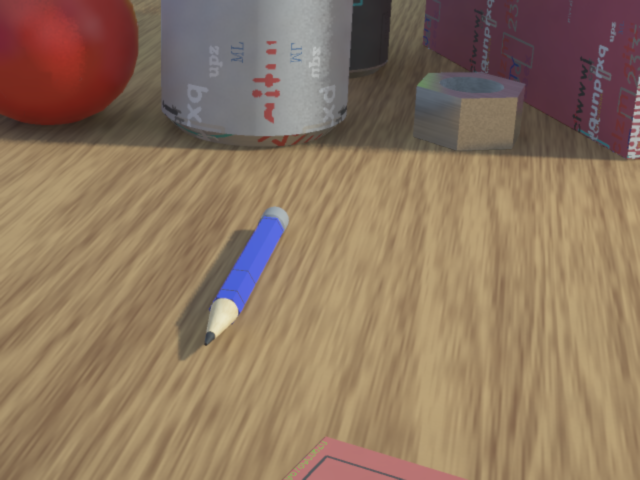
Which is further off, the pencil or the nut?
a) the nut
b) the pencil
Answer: a
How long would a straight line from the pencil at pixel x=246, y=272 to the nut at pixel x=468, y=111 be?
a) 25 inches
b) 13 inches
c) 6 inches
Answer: c
